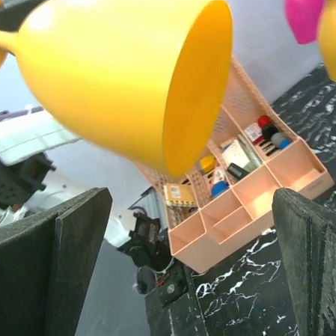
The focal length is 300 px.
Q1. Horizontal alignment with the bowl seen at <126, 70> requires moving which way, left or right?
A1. left

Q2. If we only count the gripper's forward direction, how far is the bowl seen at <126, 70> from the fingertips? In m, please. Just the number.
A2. 0.014

